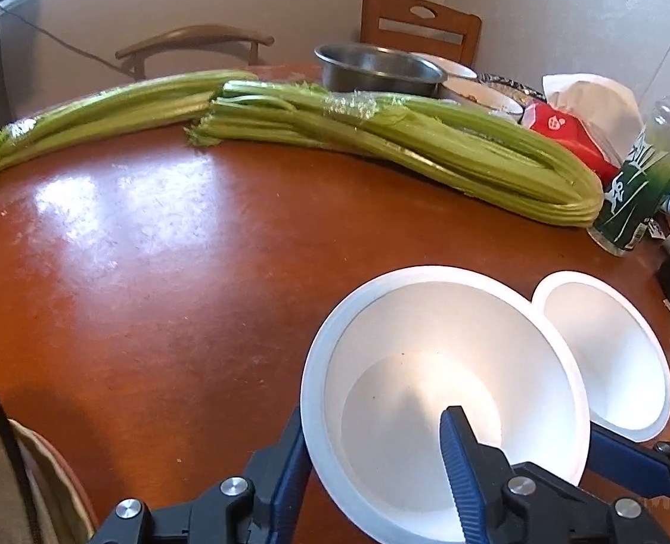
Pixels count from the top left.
[INFO] distance from camera to the spot at pixel <459, 198>: 12.4 inches
[INFO] brown table pixel: <148, 293>
[INFO] more distant of the spot at pixel <109, 267> / the spot at pixel <464, 308>: The spot at pixel <109, 267>
